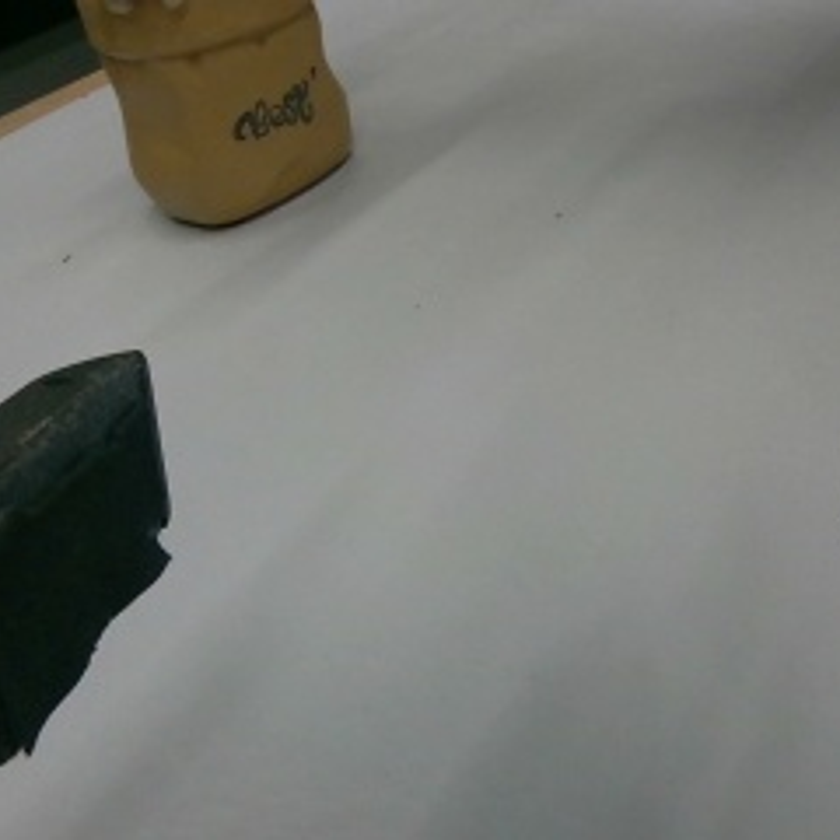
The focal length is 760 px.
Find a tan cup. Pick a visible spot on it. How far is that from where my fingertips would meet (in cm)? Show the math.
Where the fingertips would meet: at (523, 463), depth ≈ 11.2 cm
Tan cup: at (229, 96), depth ≈ 24.8 cm
Forward = object depth − fingertip depth = 24.8 − 11.2 = 13.6 cm
Right of the fingertips ≈ -8.4 cm
Down from the fingertips ≈ -11.2 cm
Total distance = √(forward² + right² + down²) = √(13.6² + (-8.4)² + (-11.2)²) = 19.5 cm
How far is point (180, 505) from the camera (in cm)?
18.3
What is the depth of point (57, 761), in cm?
14.0
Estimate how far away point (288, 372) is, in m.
0.21
